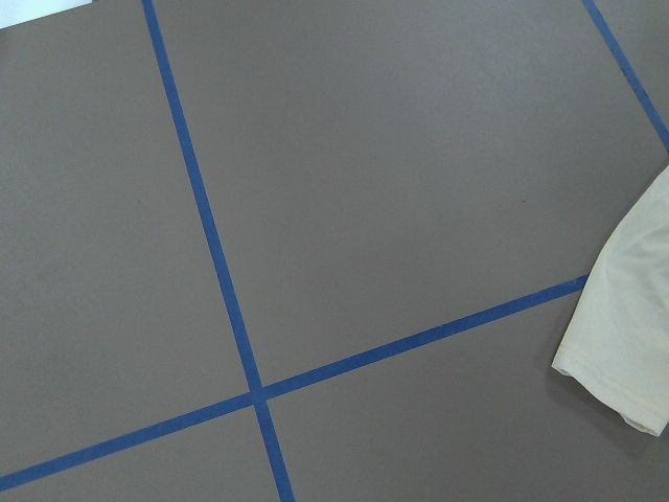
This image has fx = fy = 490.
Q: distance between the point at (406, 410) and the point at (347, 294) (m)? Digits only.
0.099

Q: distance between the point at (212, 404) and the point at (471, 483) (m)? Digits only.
0.201

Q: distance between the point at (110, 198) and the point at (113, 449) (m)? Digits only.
0.201

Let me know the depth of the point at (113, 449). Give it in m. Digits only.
0.361

